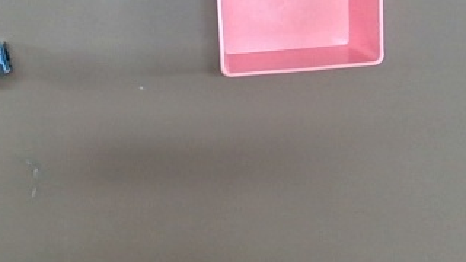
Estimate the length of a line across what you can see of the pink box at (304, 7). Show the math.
True size ~ 15.3 cm
Opposite edges: (217, 14), (382, 2)
Size in pixels = sqrt((382 - 217)**2 + (14 - 2)**2) = 165 px
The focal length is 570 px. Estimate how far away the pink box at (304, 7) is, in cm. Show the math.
Distance = focal length * true size / size in pixels = 570 * 15.3 / 165 = 52.9 cm
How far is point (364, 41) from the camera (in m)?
0.53
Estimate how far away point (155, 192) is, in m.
0.60
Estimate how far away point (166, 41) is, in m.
0.56
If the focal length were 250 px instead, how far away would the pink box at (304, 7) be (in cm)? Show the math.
Distance = focal length * true size / size in pixels = 250 * 15.3 / 165 = 23.2 cm
